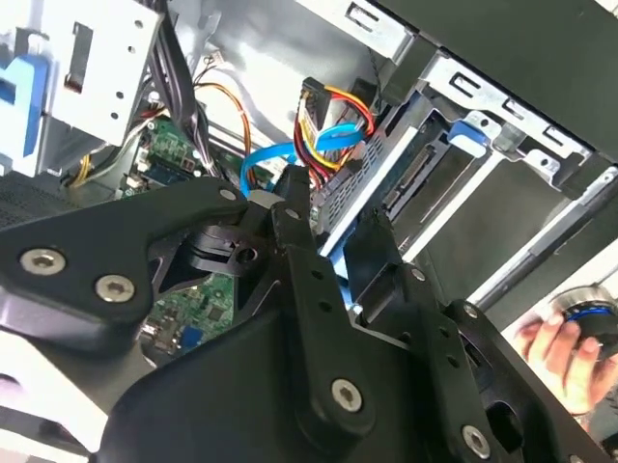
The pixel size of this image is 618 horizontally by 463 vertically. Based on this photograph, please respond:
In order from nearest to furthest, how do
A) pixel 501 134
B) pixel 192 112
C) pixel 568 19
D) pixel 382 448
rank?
pixel 382 448 → pixel 568 19 → pixel 501 134 → pixel 192 112

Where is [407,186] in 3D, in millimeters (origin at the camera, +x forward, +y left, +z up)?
(188, -49, 21)

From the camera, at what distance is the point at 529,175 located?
0.761ft

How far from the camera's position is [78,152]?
211mm

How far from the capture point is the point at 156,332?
43.6 centimetres

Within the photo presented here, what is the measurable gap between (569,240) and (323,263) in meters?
0.142

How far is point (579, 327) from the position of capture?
0.393 metres

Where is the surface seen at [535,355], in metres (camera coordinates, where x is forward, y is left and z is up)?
(0.412, -0.248, -0.137)

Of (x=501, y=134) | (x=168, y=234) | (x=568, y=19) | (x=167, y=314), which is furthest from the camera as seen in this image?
(x=167, y=314)

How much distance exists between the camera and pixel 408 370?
0.277 ft

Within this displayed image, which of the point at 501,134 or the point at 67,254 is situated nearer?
the point at 67,254

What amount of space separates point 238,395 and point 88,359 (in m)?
0.026

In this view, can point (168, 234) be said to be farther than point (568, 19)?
No

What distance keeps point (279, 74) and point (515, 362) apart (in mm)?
272

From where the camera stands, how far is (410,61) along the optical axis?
5.61 inches

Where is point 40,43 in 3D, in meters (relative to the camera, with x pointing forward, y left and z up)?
(0.152, 0.107, 0.075)

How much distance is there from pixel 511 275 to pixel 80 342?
0.635ft

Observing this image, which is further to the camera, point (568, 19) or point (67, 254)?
point (568, 19)

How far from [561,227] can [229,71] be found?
0.836 feet

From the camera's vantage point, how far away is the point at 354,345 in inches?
2.91

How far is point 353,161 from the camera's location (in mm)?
229

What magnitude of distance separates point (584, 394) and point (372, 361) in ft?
1.462

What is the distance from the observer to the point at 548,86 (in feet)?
0.461
